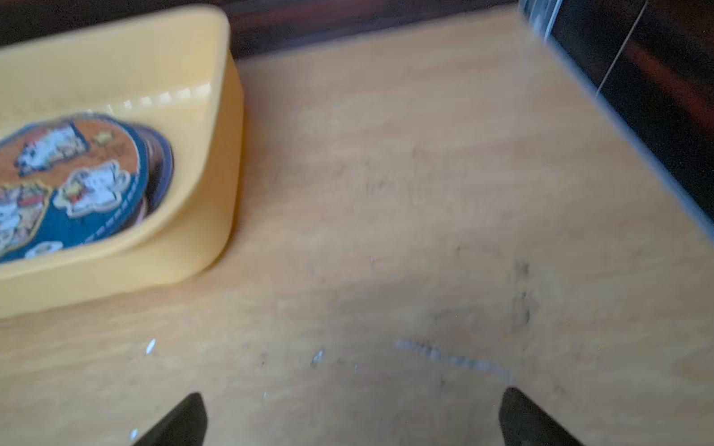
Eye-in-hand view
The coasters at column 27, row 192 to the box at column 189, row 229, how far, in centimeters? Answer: 17.9 cm.
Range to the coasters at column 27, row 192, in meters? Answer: 0.226 m.
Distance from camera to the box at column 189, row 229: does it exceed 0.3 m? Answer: Nope.
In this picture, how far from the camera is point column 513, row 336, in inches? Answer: 6.8 in.
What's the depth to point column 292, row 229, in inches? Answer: 8.9 in.
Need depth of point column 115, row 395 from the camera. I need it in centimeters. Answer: 16.9 cm.
